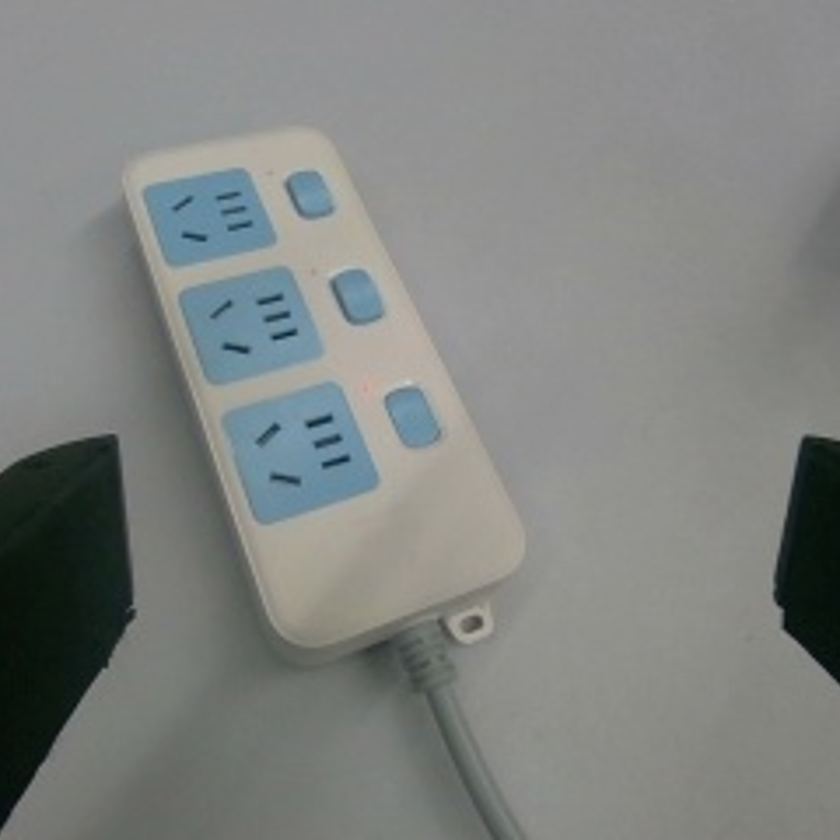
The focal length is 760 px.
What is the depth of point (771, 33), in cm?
36.3
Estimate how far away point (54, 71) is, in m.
0.292
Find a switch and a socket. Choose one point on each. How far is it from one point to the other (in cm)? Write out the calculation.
Switch: at (407, 418), depth ≈ 21.3 cm
Socket: at (292, 435), depth ≈ 20.6 cm
Difference across the image ≈ 3.2 cm
Depth difference = 21.3 - 20.6 = 0.7 cm
Distance = sqrt(difference across the image^2 + depth difference^2) = sqrt(3.2^2 + 0.7^2) = 3.3 cm
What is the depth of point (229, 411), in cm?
20.6
